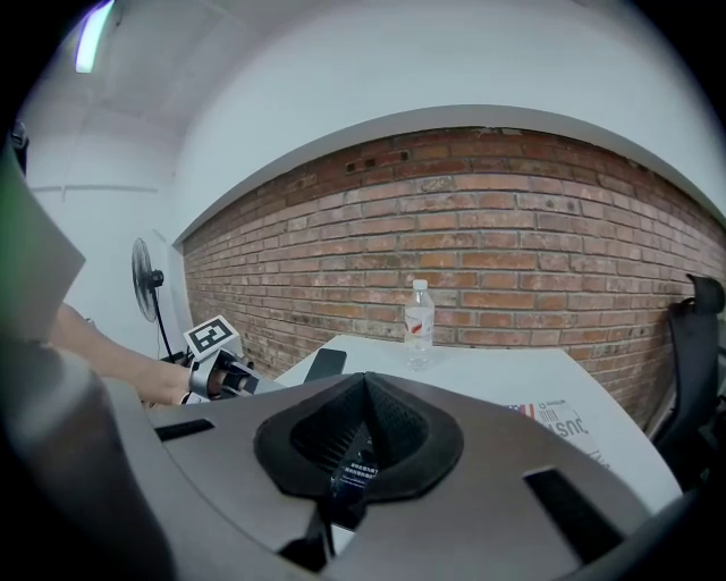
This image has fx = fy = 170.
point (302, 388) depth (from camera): 9cm
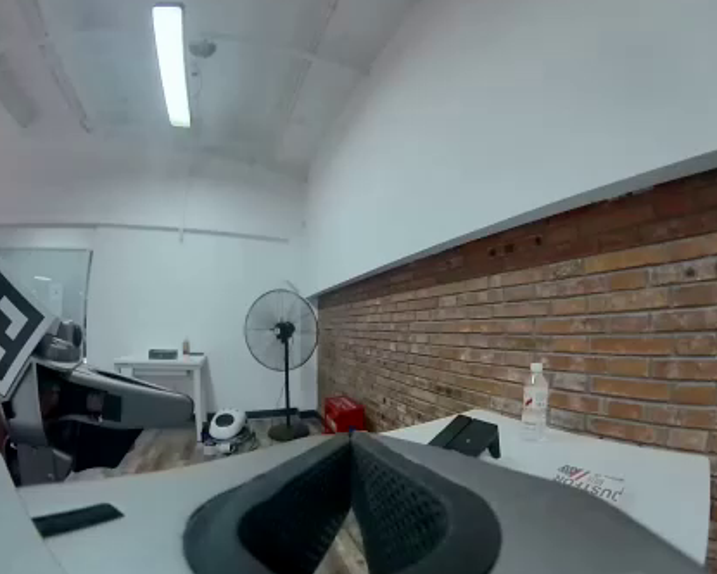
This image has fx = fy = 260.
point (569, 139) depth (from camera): 57cm
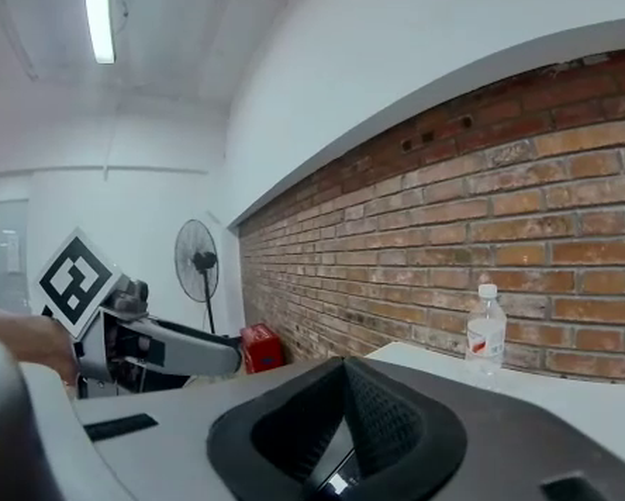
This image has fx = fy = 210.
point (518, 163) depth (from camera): 32cm
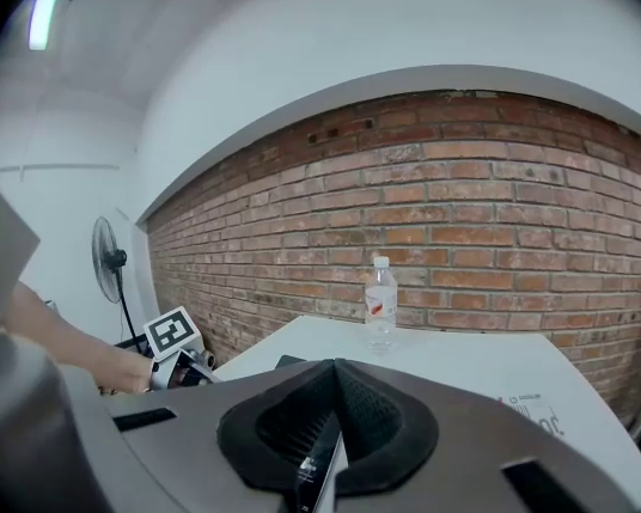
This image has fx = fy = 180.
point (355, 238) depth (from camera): 54cm
